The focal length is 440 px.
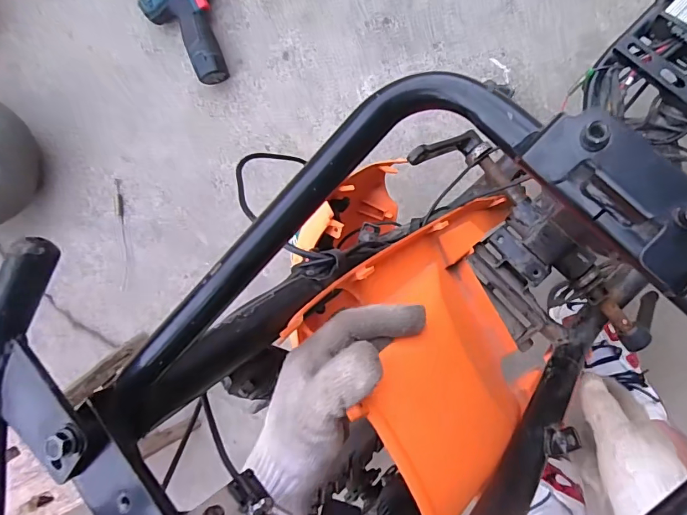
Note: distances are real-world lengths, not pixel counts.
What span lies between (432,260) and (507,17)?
1.589ft

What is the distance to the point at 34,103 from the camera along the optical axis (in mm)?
876

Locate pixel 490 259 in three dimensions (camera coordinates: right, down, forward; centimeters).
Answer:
(16.6, 0.2, 46.8)

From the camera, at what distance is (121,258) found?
883mm

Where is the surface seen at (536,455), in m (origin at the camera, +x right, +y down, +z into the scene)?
(0.152, 0.155, 0.332)

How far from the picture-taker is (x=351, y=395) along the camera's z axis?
267 mm

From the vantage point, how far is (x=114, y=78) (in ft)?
2.764

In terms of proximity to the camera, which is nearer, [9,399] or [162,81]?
[9,399]

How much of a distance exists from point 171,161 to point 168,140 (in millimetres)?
38

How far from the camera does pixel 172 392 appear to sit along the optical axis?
0.273m

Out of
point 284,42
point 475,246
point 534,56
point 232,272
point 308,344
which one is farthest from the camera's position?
point 284,42

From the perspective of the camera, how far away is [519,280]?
460 millimetres

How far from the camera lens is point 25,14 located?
856 millimetres

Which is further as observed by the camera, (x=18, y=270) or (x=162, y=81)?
(x=162, y=81)

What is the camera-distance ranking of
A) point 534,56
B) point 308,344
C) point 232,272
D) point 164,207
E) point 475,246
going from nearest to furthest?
1. point 232,272
2. point 308,344
3. point 475,246
4. point 534,56
5. point 164,207

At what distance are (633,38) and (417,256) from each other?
350 millimetres

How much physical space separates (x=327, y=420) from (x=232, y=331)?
0.087 meters

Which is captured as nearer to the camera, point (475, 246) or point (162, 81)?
point (475, 246)

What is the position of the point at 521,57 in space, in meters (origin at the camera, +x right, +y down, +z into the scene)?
(0.290, -0.325, 0.657)

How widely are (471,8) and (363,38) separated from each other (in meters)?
0.186

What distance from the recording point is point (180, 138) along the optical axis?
0.827 meters

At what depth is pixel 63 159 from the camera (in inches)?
35.59

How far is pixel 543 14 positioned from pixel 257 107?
505mm
